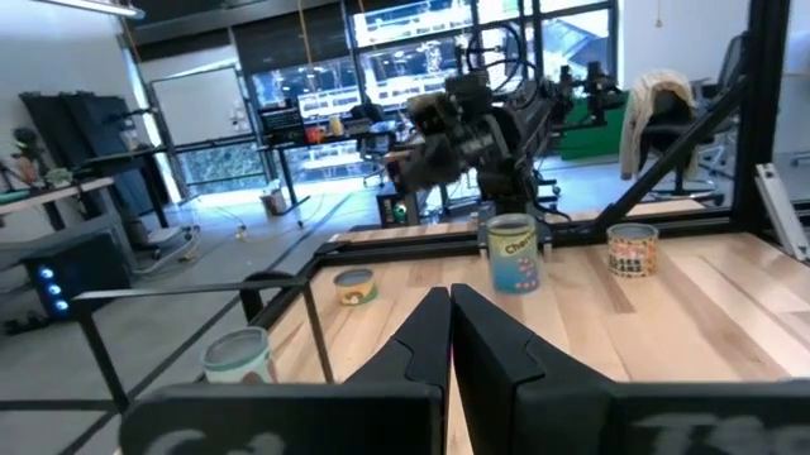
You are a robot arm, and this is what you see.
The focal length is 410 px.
Input: For a two-finger grasp, how wide is the can at (x=510, y=228)?
Output: About 0.065 metres
Input: What's the camera depth reading for the can at (x=510, y=228)?
Output: About 0.574 metres
Input: How much does the can at (x=510, y=228) measure along its longest side?
Output: About 0.114 metres
